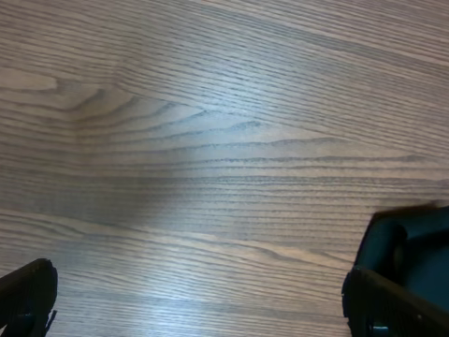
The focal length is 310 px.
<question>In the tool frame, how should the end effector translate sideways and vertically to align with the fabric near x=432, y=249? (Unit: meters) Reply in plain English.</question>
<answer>It's 0.23 meters right and 0.13 meters down.</answer>
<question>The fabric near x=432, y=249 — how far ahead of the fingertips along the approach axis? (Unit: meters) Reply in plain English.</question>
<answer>Around 0.16 meters forward.</answer>
